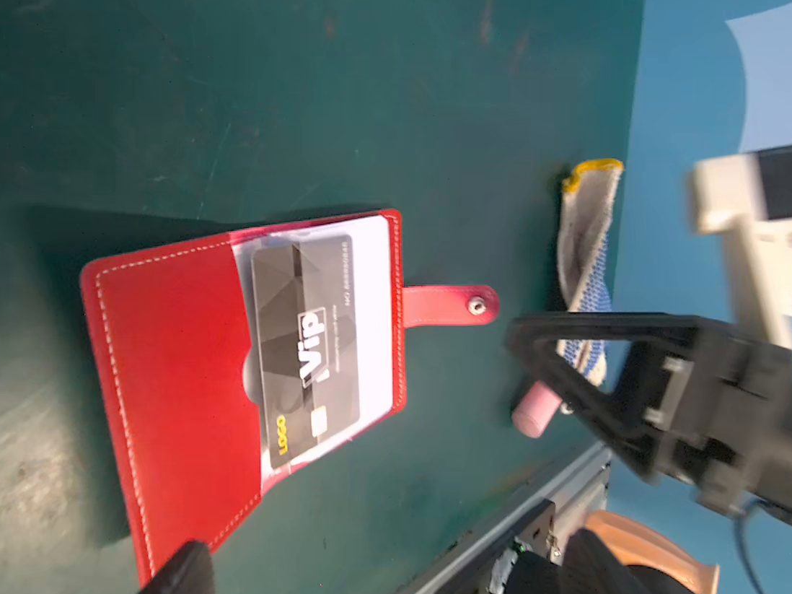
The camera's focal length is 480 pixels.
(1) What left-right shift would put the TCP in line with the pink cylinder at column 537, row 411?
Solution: right by 0.120 metres
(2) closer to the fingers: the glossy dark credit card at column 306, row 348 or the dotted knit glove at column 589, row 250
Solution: the glossy dark credit card
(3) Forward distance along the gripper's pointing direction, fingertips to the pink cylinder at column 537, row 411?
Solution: approximately 0.227 metres
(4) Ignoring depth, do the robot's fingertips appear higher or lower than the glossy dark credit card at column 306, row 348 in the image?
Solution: lower
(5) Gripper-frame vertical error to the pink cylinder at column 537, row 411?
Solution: down by 0.184 metres
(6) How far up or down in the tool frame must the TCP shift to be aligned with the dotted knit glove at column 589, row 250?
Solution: down by 0.079 metres
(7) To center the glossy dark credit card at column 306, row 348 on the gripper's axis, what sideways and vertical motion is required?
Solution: left by 0.033 metres / down by 0.035 metres
